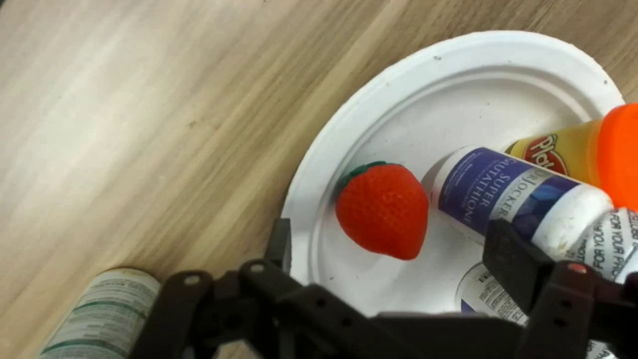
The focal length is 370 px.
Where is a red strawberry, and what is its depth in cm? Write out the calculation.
Pixel: (382, 200)
Edge pixels: (337, 200), (427, 217)
Span in pixels = sqrt((427 - 337)^2 + (217 - 200)^2) = 92 px
True span ≈ 4.2 cm
Distance from the camera = focal length * true span / span in pixels = 370 * 4.2 / 92 = 16.9 cm
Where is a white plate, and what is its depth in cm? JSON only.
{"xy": [492, 88], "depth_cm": 19.2}
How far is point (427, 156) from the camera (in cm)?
20.1
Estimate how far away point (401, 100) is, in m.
0.17
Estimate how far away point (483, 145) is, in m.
0.20
